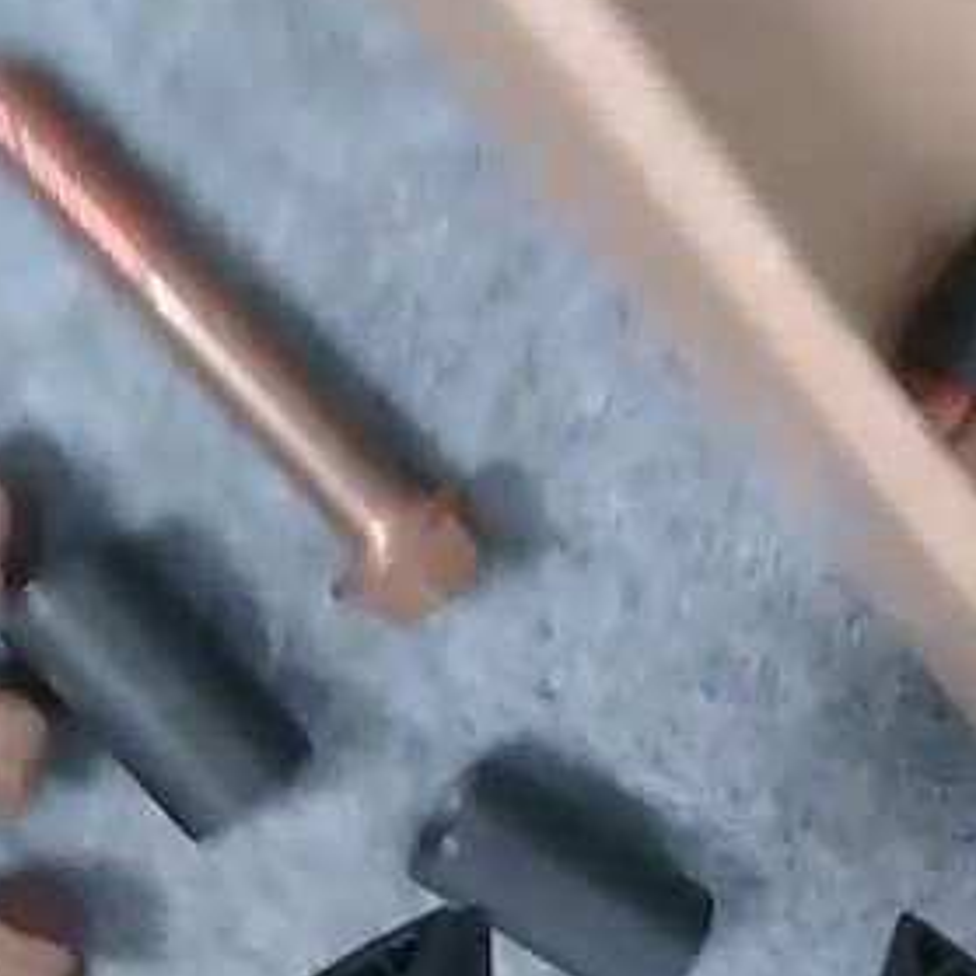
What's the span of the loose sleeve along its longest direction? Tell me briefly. At full length, the loose sleeve measures close to 3.6 cm.
